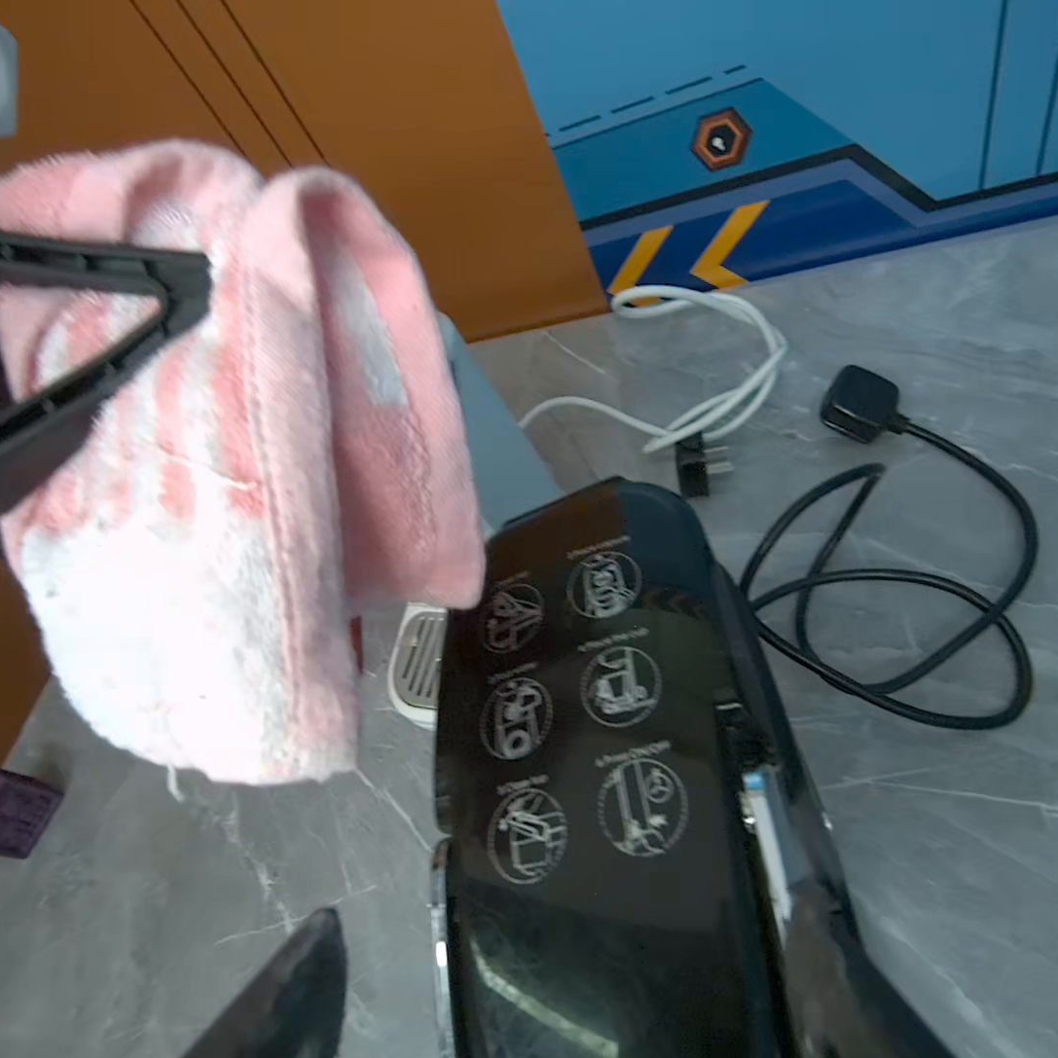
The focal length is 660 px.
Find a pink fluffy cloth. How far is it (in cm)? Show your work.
Position in the image: (266, 492)
Endpoints: (194, 144), (271, 782)
Apparent span = √((271 − 194)² + (782 − 144)²) = 643 px
Real span ≈ 14.2 cm
Depth = focal length × real span ÷ apparent span = 660 × 14.2 ÷ 643 = 14.6 cm
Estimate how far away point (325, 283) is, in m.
0.140
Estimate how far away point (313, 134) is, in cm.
57.5
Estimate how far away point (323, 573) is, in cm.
14.2
